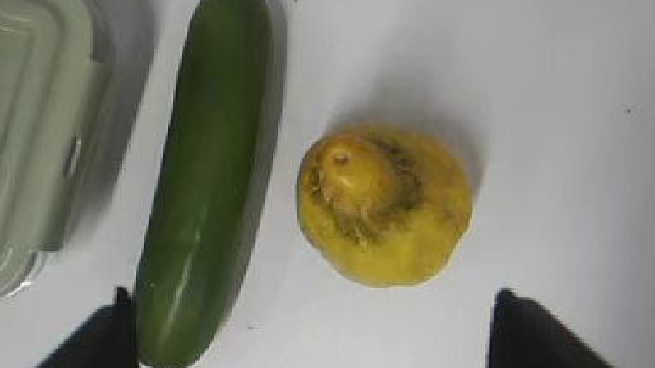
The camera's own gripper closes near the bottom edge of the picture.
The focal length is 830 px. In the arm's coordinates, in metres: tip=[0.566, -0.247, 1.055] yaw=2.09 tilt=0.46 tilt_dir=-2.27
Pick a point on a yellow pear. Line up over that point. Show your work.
Yellow pear: pixel (380, 190)
Spot straight below the gripper: (390, 248)
Offset right in the image ≈ -0.003 m
Offset up in the image ≈ 0.023 m
Image right, in the arm's axes = (cos(yaw), sin(yaw)) = (cos(2.09), sin(2.09)) = (-0.496, 0.868)
Image up, in the arm's axes = (-sin(yaw), cos(yaw)) = (-0.868, -0.496)
Move = offset right × image right + offset up × image up = -0.003 × (-0.496, 0.868) + 0.023 × (-0.868, -0.496) = (-0.018, -0.014) m
Target = tip + move = (0.566, -0.247) + (-0.018, -0.014) = (0.548, -0.261) m
Distance to move = √((-0.018)² + (-0.014)²) = 0.023 m
Lined up already (within 0.02 m)? 0.023 ≥ 0.02, so no
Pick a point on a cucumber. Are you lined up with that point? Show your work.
Cucumber: pixel (192, 253)
Spot straight below the gripper: (390, 248)
Offset right in the image ≈ -0.087 m
Offset up in the image ≈ -0.005 m
Image right, in the arm's axes = (cos(yaw), sin(yaw)) = (cos(2.09), sin(2.09)) = (-0.496, 0.868)
Image up, in the arm's axes = (-sin(yaw), cos(yaw)) = (-0.868, -0.496)
Move = offset right × image right + offset up × image up = -0.087 × (-0.496, 0.868) + (-0.005) × (-0.868, -0.496) = (0.047, -0.073) m
Target = tip + move = (0.566, -0.247) + (0.047, -0.073) = (0.613, -0.320) m
Distance to move = √(0.047² + (-0.073)²) = 0.087 m
Lined up (within 0.02 m)? 0.087 ≥ 0.02, so no
